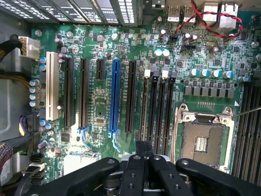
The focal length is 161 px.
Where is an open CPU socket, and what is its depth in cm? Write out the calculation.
Pixel: (202, 139)
Edge pixels: (174, 136), (231, 140)
Span in the image = sqrt((231 - 174)^2 + (140 - 136)^2) = 57 px
Actual span ≈ 7.4 cm
Depth = focal length * actual span / span in the image = 161 * 7.4 / 57 = 20.9 cm
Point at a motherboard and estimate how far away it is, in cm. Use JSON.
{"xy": [98, 106], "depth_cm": 21.1}
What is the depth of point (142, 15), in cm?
19.2
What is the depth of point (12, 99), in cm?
19.2
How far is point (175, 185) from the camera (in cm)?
7.6
